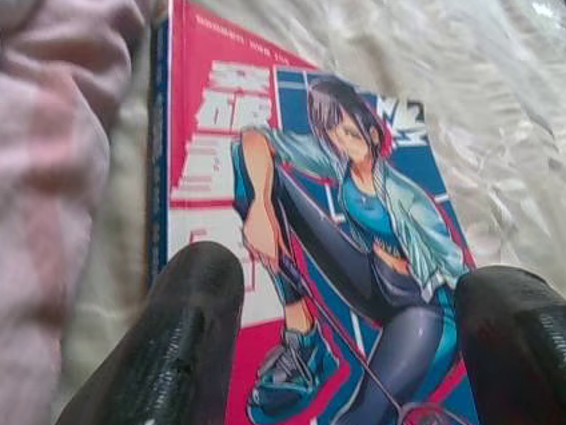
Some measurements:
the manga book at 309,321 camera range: 18.1 centimetres
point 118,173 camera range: 17.7 centimetres
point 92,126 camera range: 16.6 centimetres
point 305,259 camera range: 19.7 centimetres
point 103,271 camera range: 15.7 centimetres
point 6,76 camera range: 15.3 centimetres
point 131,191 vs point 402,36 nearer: point 131,191
